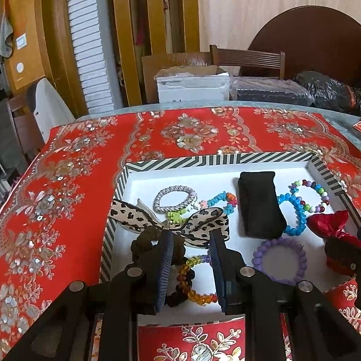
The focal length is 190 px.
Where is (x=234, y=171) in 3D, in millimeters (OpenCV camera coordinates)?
(88, -15, 308)

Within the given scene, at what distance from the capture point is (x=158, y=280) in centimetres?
8.0

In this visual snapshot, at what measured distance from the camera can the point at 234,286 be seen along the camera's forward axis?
2.68 inches

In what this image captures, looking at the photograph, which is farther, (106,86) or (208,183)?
(106,86)

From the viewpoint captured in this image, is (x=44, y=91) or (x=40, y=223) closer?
(x=40, y=223)

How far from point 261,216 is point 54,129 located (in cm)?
62.0

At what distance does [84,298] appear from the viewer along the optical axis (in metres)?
0.064

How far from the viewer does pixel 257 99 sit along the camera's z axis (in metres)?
0.601

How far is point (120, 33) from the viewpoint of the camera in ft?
2.472

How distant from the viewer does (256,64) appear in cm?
77.2

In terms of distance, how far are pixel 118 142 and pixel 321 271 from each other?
0.447 meters

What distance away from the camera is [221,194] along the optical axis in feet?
0.883

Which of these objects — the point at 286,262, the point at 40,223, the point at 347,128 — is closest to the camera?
the point at 286,262

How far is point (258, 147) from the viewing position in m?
0.367

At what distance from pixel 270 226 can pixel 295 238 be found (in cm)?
4.7

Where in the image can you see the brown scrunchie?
(149, 247)

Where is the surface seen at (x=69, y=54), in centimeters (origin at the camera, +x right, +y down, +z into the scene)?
(-63.5, -71.1, 78.6)

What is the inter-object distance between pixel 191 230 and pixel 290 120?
44.4 centimetres

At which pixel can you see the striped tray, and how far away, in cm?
(217, 160), 29.5 cm
